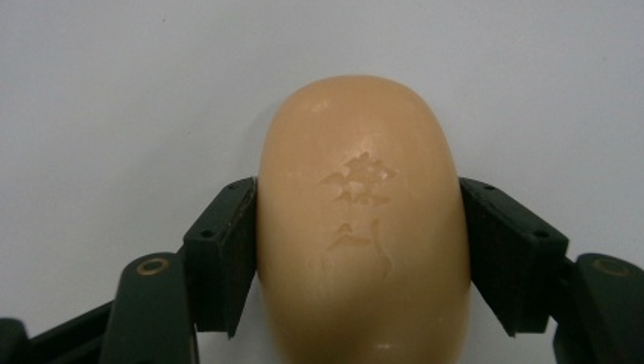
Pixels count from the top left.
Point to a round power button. I can't tell, because I don't see any round power button.
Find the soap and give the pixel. x=363, y=228
